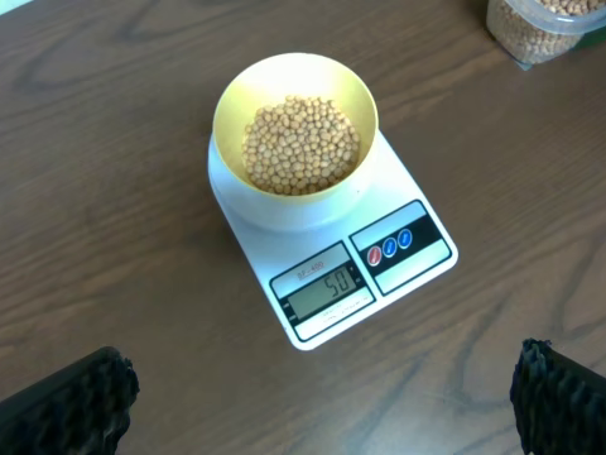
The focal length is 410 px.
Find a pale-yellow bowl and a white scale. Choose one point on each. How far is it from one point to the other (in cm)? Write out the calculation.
Pale-yellow bowl: pixel (306, 75), depth ≈ 32.7 cm
White scale: pixel (337, 269), depth ≈ 32.7 cm
Difference across the image ≈ 15.7 cm
Depth difference = 32.7 - 32.7 = 0.0 cm
Straight-line distance = √(difference across the image² + depth difference²) = √(15.7² + 0.0²) = 15.7 cm
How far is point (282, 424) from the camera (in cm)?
31.0
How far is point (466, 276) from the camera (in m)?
0.341
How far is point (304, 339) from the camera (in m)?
0.314
